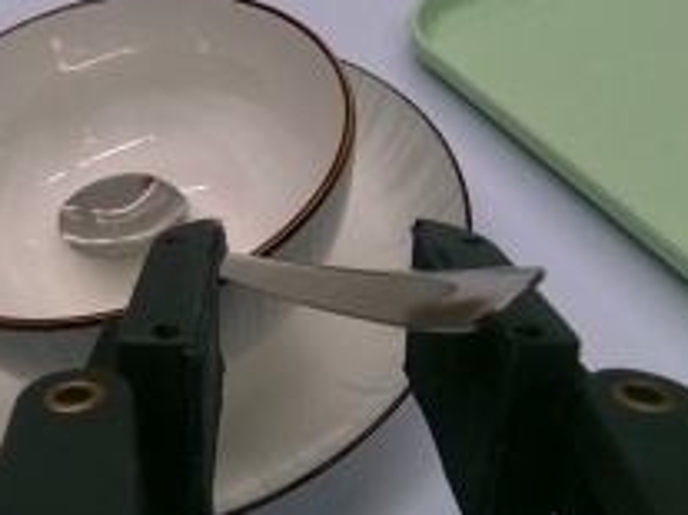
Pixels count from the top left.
Measured from the camera, the white plate at (370, 154) is 23.0 centimeters away.
The white bowl at (38, 154) has a depth from the camera of 19.5 centimeters.
Seen from the camera, point (324, 237) lies at a depth of 15.5 centimeters.
Comparing how far point (224, 64) and point (496, 503) are from the camera, the nearer is point (496, 503).
The distance separating the white bowl at (38, 154) and the white plate at (370, 154) is roughly 10.1 centimeters.
Point (280, 88) is at a depth of 19.0 centimeters.
Point (540, 426) is at a depth of 8.0 centimeters.
